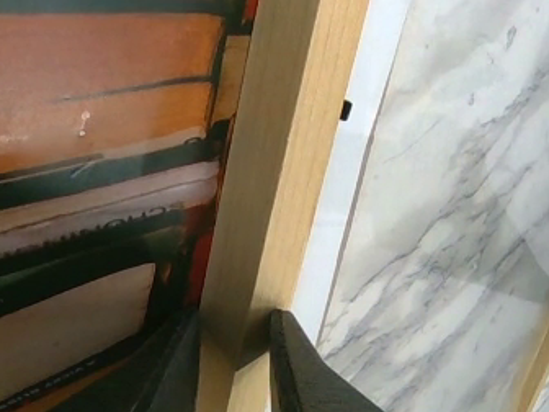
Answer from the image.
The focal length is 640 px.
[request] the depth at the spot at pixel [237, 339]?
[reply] I'd say 14.3cm.
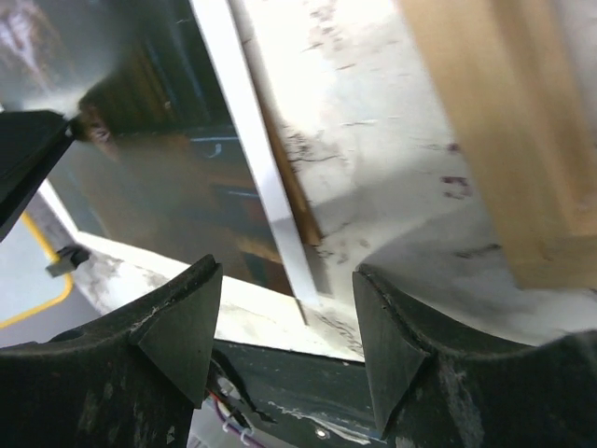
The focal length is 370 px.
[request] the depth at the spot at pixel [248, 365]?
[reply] I'd say 28.9cm.
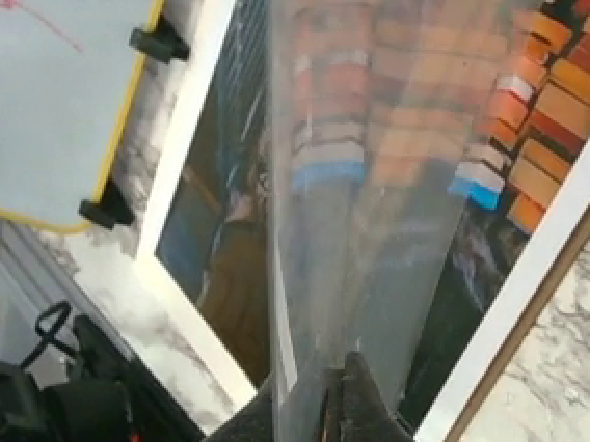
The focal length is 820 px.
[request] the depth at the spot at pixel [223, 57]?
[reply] I'd say 55.4cm.
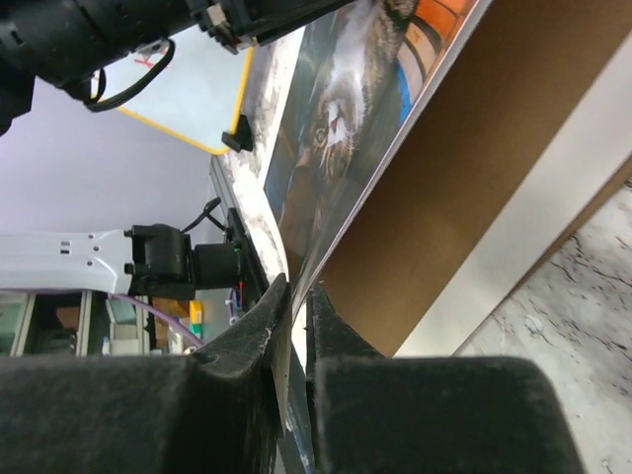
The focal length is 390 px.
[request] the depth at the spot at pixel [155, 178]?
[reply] I'd say 73.2cm.
